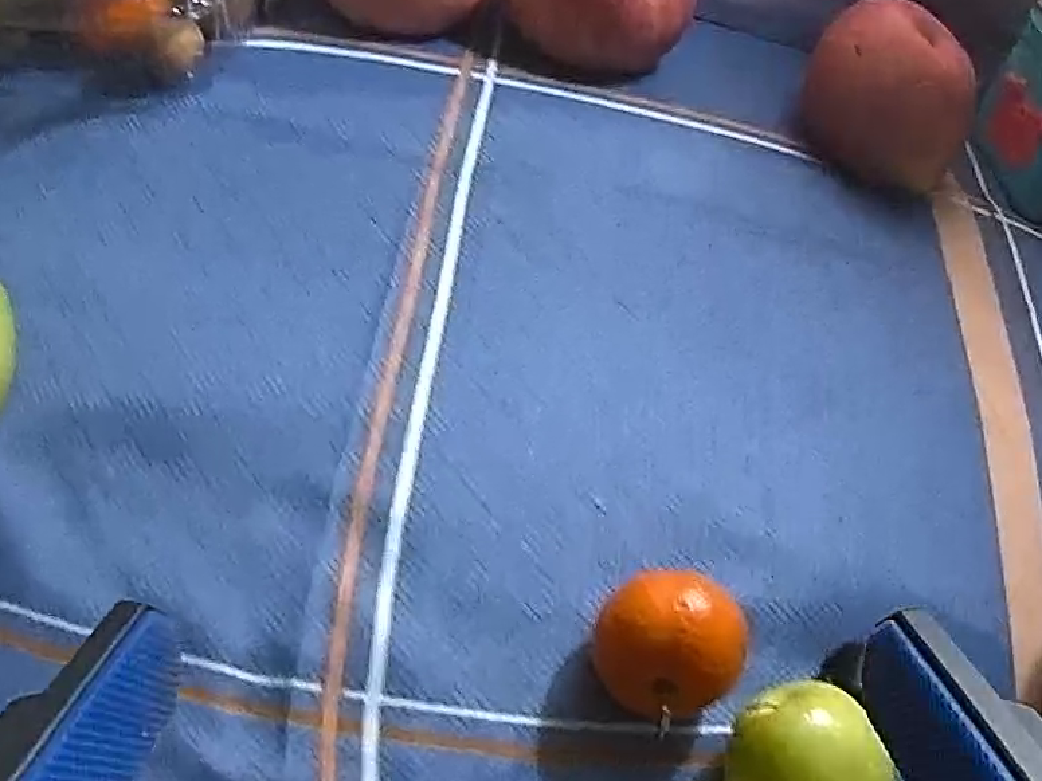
<question>How wide is the orange near (668, 648), for grasping purposes in centimetres? Roughly is fine.</question>
<answer>roughly 4 cm</answer>
<question>How far would I have to move to get from the green fruit near (809, 774) to the orange near (668, 648) in a straight line in centimetres? Roughly is fine.</question>
<answer>roughly 4 cm</answer>
